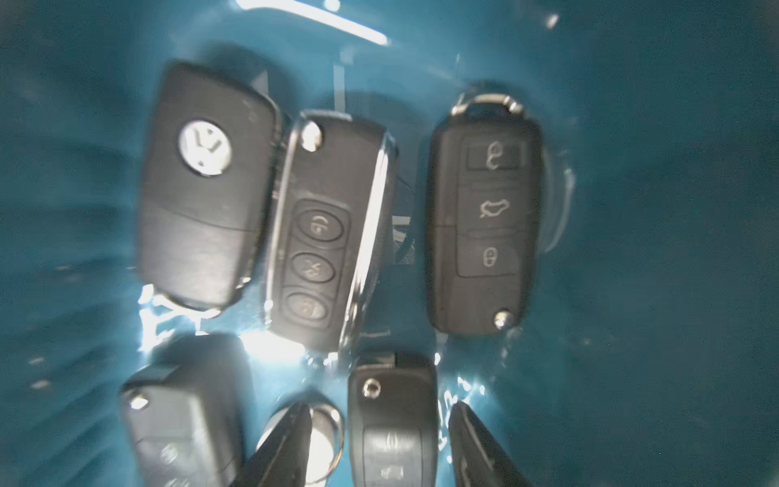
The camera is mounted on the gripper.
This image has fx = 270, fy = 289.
Of left or right, which half of the picture contains the part of the glossy teal storage box at x=674, y=210?
Answer: Right
Sorting detections by x ascending, would the glossy teal storage box at x=674, y=210 come before or after an object sitting exactly at the image centre?
Answer: After
